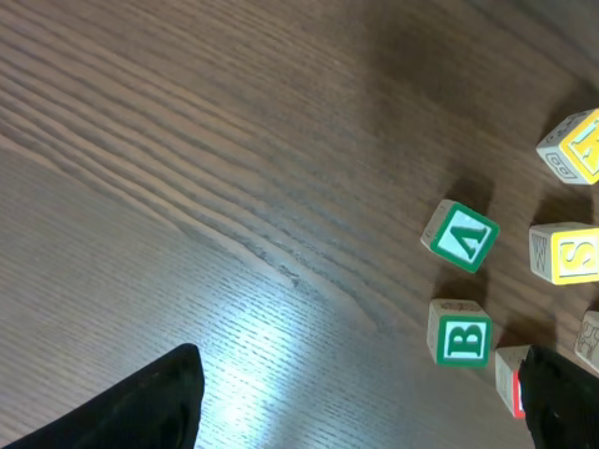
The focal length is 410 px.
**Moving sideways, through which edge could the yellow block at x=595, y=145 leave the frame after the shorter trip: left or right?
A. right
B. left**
A

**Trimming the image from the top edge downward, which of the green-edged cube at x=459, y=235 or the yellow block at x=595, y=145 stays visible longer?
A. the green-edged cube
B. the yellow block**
A

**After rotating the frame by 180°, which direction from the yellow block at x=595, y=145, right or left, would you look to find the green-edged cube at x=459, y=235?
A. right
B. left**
A

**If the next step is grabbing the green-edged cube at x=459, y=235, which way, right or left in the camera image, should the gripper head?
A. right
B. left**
A

